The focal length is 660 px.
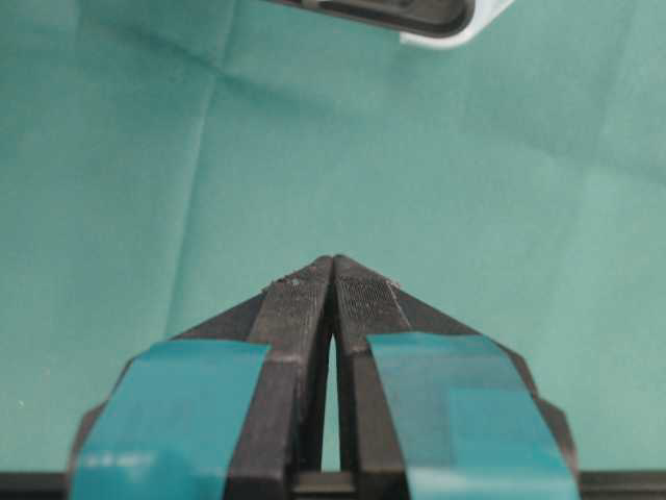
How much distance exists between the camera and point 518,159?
0.304m

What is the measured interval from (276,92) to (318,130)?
2.6 centimetres

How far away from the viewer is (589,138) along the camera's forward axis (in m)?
0.301

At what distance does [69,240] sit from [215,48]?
0.379 ft

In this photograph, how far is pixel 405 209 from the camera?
1.015 ft

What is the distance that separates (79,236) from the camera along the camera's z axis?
12.54 inches

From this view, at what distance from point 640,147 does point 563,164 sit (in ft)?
0.116

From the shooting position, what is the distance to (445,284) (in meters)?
0.313

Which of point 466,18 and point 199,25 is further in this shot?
point 199,25

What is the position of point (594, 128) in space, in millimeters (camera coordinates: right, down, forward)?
(124, -53, 300)

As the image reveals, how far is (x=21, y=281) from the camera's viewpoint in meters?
0.323

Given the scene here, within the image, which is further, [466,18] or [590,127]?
[590,127]

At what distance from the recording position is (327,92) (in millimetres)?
304

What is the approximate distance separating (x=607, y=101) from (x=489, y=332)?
11.9 cm

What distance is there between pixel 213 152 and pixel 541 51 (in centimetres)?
15.6

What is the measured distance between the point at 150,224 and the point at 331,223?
86mm

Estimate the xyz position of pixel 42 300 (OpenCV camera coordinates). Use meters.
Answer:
(-0.137, 0.027, 0.324)

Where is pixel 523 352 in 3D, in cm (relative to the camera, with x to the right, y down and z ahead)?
(9.7, 5.1, 31.6)

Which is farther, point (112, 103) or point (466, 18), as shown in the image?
point (112, 103)

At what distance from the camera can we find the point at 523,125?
0.302 m

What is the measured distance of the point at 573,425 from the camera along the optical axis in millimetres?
319
